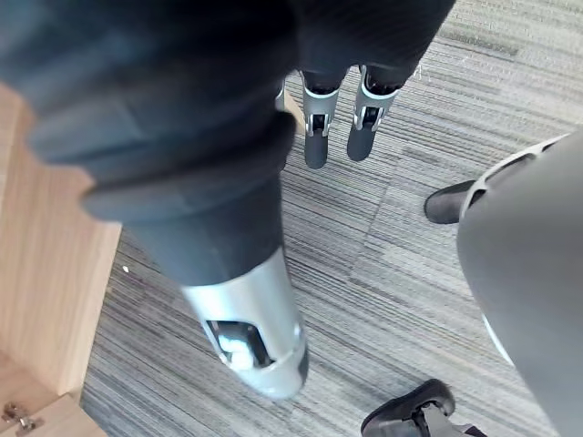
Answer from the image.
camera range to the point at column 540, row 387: 13 centimeters
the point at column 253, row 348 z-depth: 8 centimeters
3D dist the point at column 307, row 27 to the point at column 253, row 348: 8 centimeters
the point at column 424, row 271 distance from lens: 53 centimeters
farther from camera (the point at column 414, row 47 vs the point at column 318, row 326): The point at column 318, row 326
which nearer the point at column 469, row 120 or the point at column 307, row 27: The point at column 307, row 27
